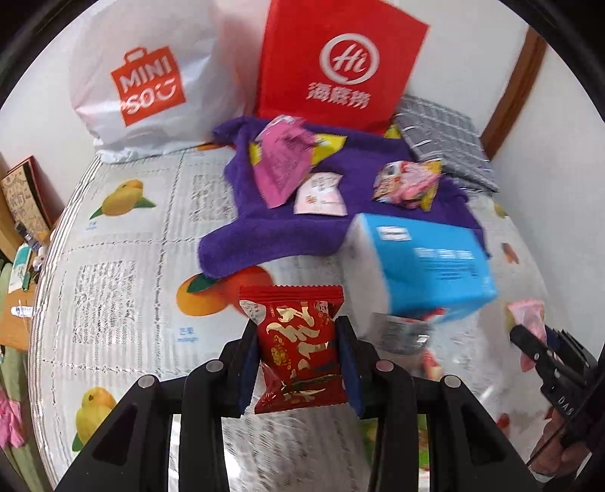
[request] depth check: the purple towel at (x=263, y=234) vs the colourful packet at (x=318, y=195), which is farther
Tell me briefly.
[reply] The colourful packet, it's more distant.
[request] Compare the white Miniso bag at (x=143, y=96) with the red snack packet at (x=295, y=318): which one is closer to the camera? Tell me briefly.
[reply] The red snack packet sits closer.
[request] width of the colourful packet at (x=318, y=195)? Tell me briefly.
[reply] Maybe 47 millimetres.
